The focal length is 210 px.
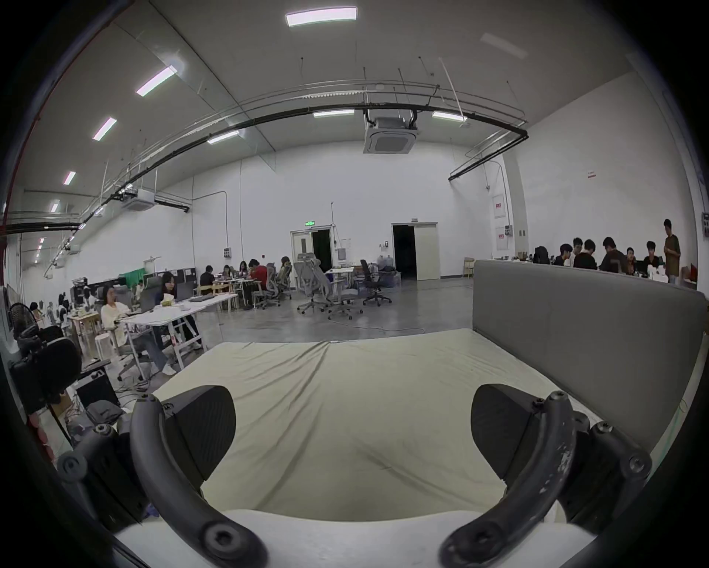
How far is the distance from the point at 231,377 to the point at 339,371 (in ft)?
2.025

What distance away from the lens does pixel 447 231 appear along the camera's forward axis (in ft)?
22.898

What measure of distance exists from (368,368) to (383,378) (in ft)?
0.420

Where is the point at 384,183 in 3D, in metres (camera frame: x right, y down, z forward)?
(1.046, -3.507, 6.749)

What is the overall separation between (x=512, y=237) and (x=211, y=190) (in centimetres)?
1148.1

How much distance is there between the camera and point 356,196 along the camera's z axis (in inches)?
268.69

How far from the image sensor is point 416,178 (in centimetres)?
670.4

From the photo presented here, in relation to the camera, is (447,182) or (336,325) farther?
(447,182)

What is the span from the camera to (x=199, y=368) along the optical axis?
103.1 cm

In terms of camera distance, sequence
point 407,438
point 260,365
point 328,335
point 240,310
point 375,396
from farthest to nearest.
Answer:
1. point 240,310
2. point 328,335
3. point 260,365
4. point 375,396
5. point 407,438

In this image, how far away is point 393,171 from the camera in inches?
262.74

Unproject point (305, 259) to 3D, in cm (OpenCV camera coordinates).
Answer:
(-93.7, -47.3, 391.9)

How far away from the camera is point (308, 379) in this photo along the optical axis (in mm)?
980

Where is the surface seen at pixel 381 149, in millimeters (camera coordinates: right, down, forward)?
(564, -2853, 3836)

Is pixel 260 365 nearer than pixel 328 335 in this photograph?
Yes

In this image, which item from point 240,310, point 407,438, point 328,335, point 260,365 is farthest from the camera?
point 240,310

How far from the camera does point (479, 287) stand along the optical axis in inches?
51.38

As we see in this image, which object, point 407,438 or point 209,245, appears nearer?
point 407,438

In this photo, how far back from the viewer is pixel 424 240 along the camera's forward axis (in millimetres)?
7068

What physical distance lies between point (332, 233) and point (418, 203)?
3.230 m

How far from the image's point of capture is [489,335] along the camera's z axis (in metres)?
1.171

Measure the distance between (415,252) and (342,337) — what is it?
5195mm

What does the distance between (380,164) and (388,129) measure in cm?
384.7
